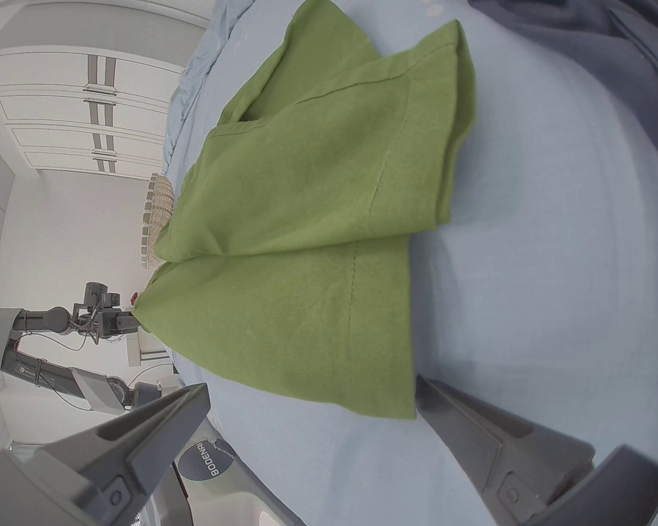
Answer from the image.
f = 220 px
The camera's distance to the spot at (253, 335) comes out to 0.112m.
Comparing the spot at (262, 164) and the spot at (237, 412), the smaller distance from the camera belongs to the spot at (262, 164).
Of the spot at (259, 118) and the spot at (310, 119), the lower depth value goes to the spot at (310, 119).
